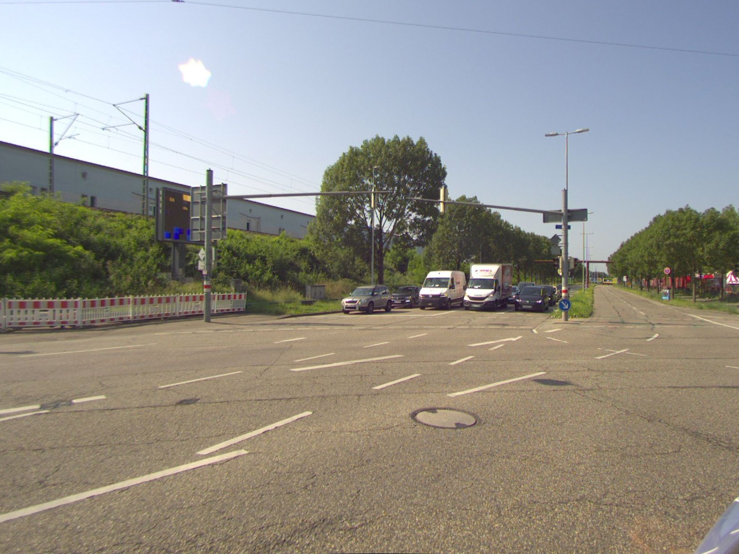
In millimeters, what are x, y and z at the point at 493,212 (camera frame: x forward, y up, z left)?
(68907, 9460, -18915)

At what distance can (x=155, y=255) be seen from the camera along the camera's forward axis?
26075 millimetres

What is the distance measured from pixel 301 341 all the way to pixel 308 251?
1156 inches

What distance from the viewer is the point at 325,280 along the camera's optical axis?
38163 millimetres

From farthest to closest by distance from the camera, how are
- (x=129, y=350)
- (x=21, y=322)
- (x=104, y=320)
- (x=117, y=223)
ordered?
1. (x=117, y=223)
2. (x=104, y=320)
3. (x=21, y=322)
4. (x=129, y=350)

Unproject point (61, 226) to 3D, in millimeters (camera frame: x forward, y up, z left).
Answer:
(23405, 2448, 15451)

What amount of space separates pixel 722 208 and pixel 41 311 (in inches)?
1885

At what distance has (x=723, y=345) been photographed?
42.4ft

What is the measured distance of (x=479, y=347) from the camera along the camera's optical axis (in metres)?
11.8

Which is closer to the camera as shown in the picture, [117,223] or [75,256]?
[75,256]

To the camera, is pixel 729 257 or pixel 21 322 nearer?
pixel 21 322

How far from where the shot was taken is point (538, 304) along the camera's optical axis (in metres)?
28.6

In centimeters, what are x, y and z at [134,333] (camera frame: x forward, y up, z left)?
(1635, -189, 824)

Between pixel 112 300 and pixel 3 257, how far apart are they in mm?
4916

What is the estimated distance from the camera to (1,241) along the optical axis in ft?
64.3

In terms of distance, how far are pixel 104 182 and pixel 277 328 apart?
5157 centimetres

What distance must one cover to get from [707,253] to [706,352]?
33.0 m

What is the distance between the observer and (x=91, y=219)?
26142mm

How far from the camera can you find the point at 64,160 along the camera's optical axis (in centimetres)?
5310

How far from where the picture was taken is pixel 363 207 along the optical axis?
116 ft

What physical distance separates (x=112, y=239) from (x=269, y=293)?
870 centimetres

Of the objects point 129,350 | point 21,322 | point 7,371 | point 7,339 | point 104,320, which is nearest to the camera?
point 7,371
